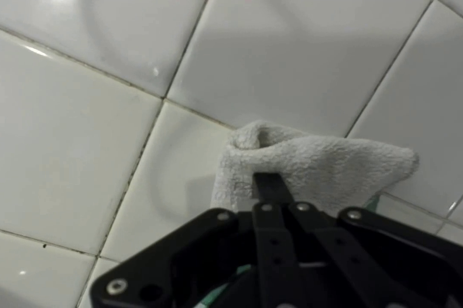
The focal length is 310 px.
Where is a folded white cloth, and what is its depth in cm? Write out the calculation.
Position in the image: (322, 166)
Edges: (218, 162), (389, 187)
Apparent span = √((389 − 218)² + (187 − 162)²) = 173 px
Actual span ≈ 10.1 cm
Distance = focal length × actual span ÷ apparent span = 310 × 10.1 ÷ 173 = 18.1 cm
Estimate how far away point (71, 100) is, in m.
0.164
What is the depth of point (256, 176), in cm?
16.3
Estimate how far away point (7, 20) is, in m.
0.147
